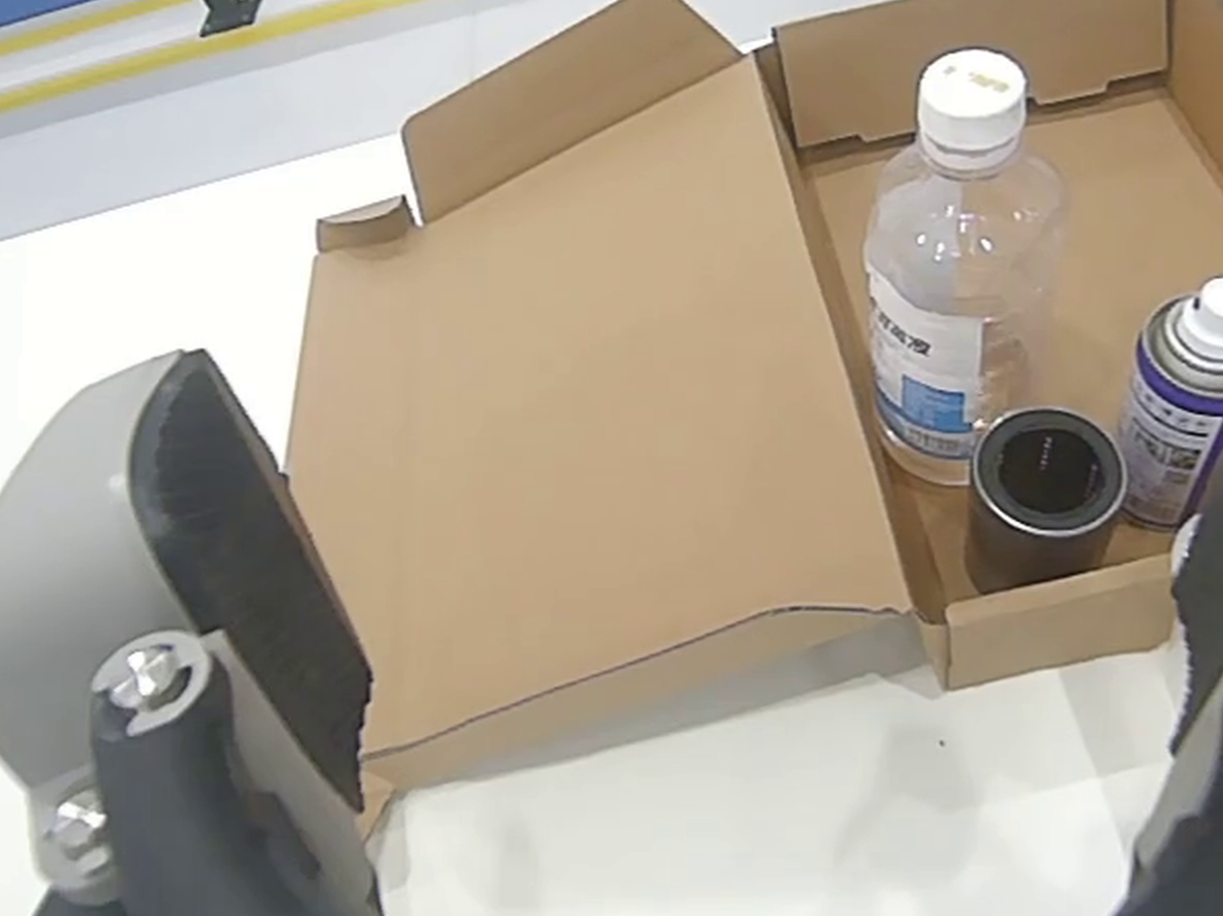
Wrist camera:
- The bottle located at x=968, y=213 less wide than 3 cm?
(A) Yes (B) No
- (B) No
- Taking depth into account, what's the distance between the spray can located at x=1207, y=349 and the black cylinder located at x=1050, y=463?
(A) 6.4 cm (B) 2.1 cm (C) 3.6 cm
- (A) 6.4 cm
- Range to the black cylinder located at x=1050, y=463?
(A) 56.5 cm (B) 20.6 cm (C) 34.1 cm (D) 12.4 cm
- (C) 34.1 cm
